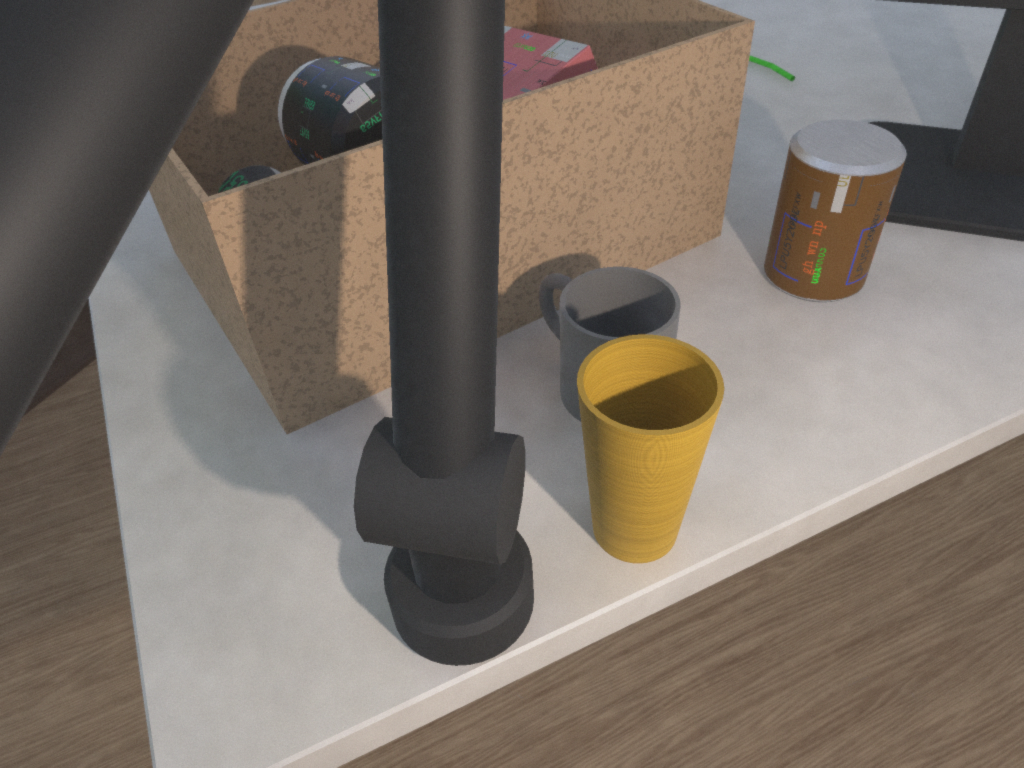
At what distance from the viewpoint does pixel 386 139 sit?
27.6 cm

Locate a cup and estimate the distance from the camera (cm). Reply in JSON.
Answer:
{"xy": [641, 461], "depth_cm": 35.4}

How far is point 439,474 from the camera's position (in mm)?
319

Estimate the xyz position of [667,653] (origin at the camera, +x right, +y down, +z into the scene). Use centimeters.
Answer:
(21.5, 37.2, 108.1)

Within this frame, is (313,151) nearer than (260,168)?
Yes

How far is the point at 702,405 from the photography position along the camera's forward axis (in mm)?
381

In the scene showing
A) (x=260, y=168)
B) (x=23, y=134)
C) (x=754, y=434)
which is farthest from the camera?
(x=260, y=168)

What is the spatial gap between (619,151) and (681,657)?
0.78 metres

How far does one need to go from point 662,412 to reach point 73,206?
31.3 cm

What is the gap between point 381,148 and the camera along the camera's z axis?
0.43 m

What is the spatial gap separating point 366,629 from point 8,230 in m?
0.31

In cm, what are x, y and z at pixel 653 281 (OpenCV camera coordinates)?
(8.8, -6.4, 48.6)

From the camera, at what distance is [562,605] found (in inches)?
16.07

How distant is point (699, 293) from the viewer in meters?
0.59

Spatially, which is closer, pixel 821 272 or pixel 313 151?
pixel 313 151

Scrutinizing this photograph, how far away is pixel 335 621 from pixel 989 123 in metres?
0.65

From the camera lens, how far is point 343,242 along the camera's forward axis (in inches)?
17.61

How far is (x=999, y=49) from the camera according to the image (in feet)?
2.02
